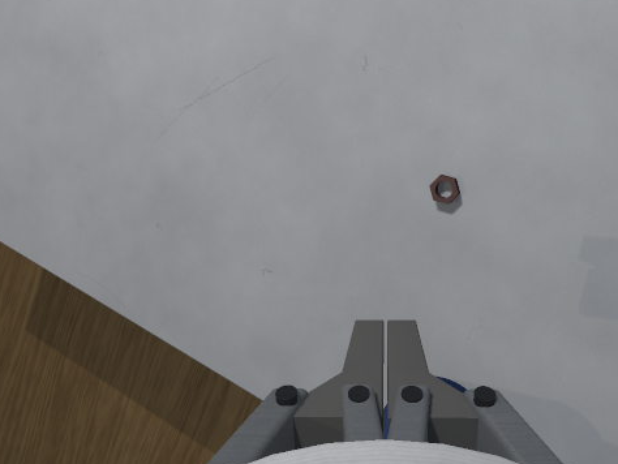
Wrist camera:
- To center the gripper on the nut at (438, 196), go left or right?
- Right
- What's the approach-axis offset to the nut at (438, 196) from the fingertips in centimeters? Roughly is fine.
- 13 cm
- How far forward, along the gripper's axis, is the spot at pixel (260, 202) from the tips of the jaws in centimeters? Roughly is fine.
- 16 cm
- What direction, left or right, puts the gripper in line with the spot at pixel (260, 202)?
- Left
